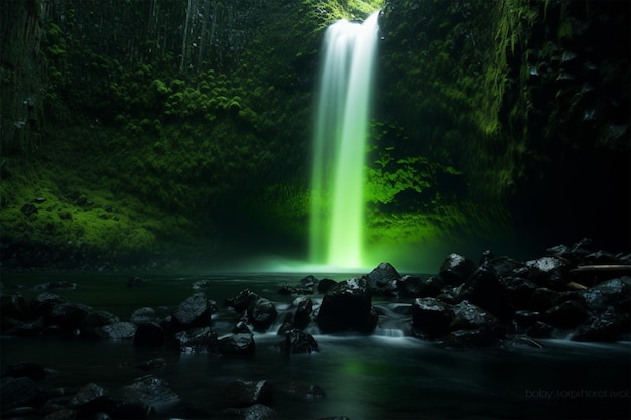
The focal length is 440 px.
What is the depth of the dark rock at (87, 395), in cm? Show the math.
Edge pixels: (69, 404), (104, 388)
Real size: about 32.1 cm
Size in the image = sqrt((104 - 69)^2 + (404 - 388)^2) = 38 px
Distance = focal length * real size / size in the image = 440 * 32.1 / 38 = 371.7 cm
